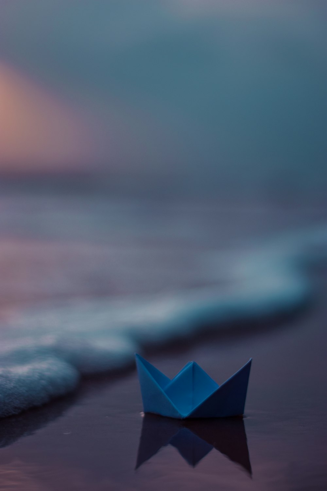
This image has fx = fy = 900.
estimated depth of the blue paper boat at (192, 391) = 1071mm
